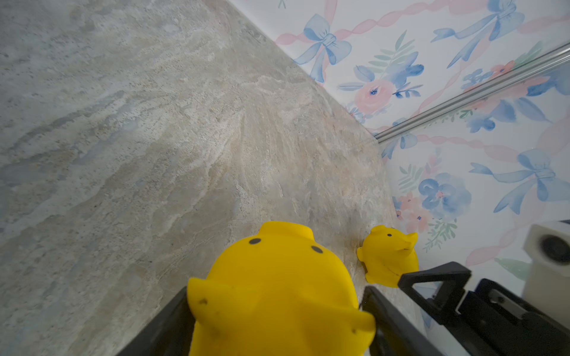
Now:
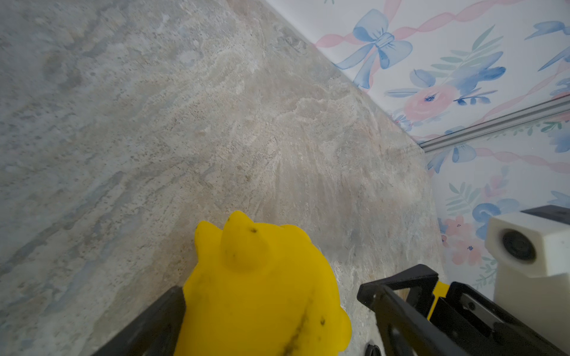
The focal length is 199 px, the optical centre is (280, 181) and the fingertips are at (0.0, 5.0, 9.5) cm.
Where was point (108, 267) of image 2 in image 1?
[114, 148]
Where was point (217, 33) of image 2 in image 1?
[192, 17]
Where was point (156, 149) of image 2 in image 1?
[147, 83]
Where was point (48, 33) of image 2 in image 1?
out of view
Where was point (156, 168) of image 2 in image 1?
[147, 95]
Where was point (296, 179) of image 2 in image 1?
[258, 131]
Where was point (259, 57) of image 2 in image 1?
[226, 40]
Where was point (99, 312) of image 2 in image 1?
[109, 173]
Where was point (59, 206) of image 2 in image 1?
[81, 101]
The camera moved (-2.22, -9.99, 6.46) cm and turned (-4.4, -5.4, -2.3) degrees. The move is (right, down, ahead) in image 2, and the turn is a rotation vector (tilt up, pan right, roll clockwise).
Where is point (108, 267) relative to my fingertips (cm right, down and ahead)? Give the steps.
Match in image 1: (114, 148)
Lens distortion: small
With the camera's turn undone = (114, 148) rotated by (4.4, 5.4, 2.3) degrees = (143, 129)
Shift in y = 129 - 267 = -138 px
Pixels from centre = 129 - 181 = -52 px
Depth = (focal length * move down - pixels from centre * move ahead) / shift = (199 * (-9.99) - (-52) * 6.46) / (-138) = (-1988.01 - (-335.92)) / (-138) = -1652.09 / (-138) = 12.0 cm
Right of the camera ≈ -10.4 cm
Down from the camera ≈ 4.9 cm
From the fingertips = (right, down, depth) - fingertips = (-10.4, 4.9, 12.0) - (0.0, 5.0, 9.5) = (-10.4, -0.1, 2.5) cm
Would closing now pinch that exact spot? no
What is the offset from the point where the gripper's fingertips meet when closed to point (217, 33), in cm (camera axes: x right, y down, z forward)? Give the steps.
Match in image 1: (192, 17)
Lens distortion: small, but non-square pixels can throw off triangulation
Estimated depth ≈ 21.9 cm
Right of the camera ≈ -7.0 cm
Down from the camera ≈ -15.2 cm
From the fingertips = (right, down, depth) - fingertips = (-7.0, -15.2, 21.9) - (0.0, 5.0, 9.5) = (-7.0, -20.2, 12.4) cm
Would closing now pinch that exact spot? no
